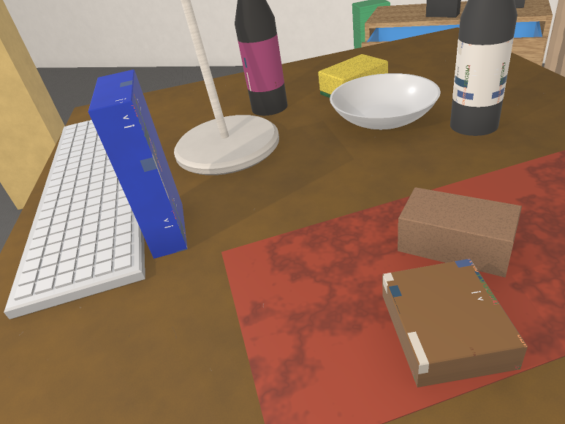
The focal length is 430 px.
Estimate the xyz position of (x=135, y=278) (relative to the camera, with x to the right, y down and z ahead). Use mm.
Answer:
(-145, 65, 429)

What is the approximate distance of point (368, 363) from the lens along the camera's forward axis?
0.32 metres

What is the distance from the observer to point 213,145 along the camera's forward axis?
0.60 metres

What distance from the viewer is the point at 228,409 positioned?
313mm

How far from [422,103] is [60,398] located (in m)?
0.56

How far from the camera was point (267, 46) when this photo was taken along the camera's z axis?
63.6 cm

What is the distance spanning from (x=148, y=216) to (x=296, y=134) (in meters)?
0.28

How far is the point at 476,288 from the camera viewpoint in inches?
12.97

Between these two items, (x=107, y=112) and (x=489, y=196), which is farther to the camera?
(x=489, y=196)

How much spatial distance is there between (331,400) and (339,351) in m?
0.04

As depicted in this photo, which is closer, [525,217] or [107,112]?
[107,112]

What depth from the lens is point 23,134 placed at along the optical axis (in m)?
1.79

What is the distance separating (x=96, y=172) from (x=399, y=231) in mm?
416

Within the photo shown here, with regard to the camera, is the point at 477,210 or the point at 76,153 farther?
the point at 76,153

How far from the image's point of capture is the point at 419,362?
28.8cm

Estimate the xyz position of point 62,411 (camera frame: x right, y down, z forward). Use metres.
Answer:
(-0.167, 0.152, 0.332)

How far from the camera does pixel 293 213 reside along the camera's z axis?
0.48 metres

